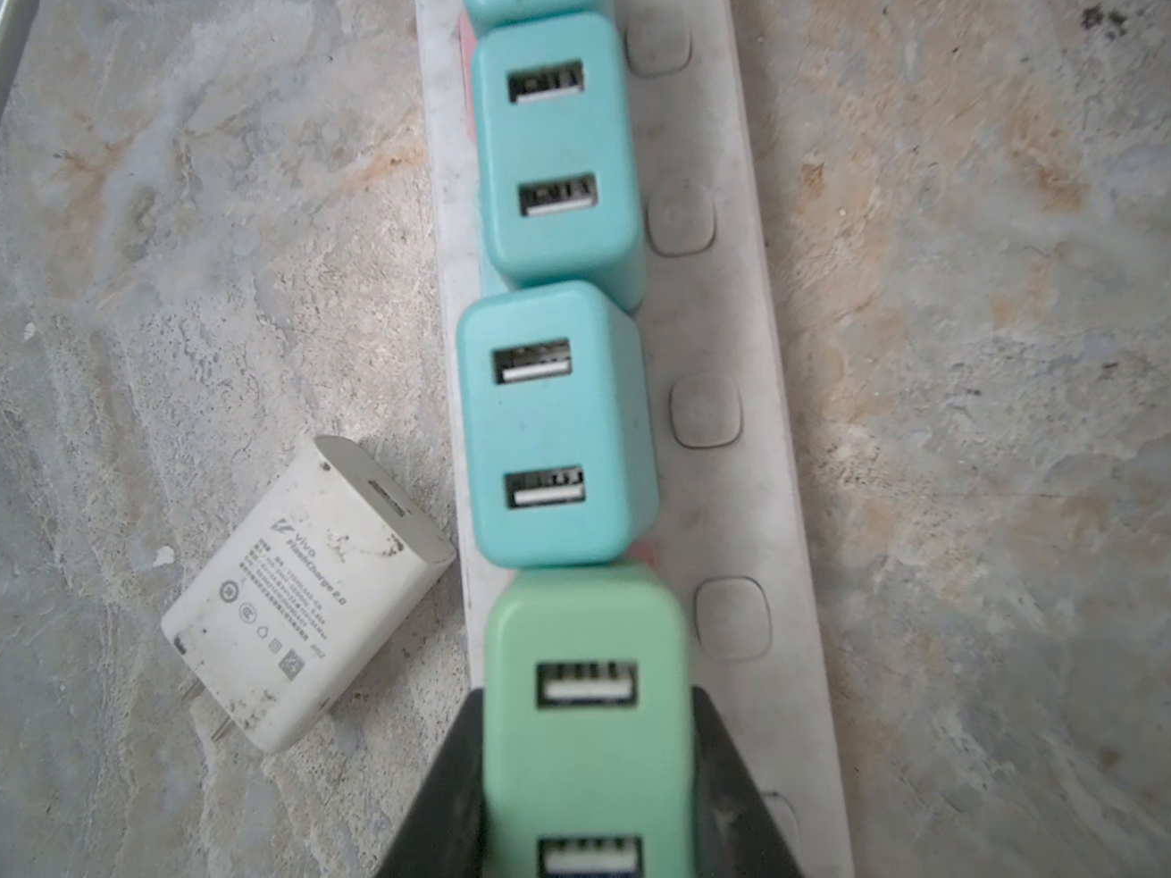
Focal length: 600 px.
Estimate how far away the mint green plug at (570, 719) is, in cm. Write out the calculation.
True size ~ 2.6 cm
Endpoints: (484, 719), (694, 719)
Size in pixels = 694 - 484 = 210 px
Distance = focal length * true size / size in pixels = 600 * 2.6 / 210 = 7.4 cm
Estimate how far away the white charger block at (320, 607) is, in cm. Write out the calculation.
True size ~ 4.6 cm
Endpoints: (233, 533), (375, 654)
Size in pixels = sqrt((375 - 233)**2 + (654 - 533)**2) = 187 px
Distance = focal length * true size / size in pixels = 600 * 4.6 / 187 = 14.8 cm
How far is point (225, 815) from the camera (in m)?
0.173
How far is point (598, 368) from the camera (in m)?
0.090
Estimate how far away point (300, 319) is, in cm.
18.6
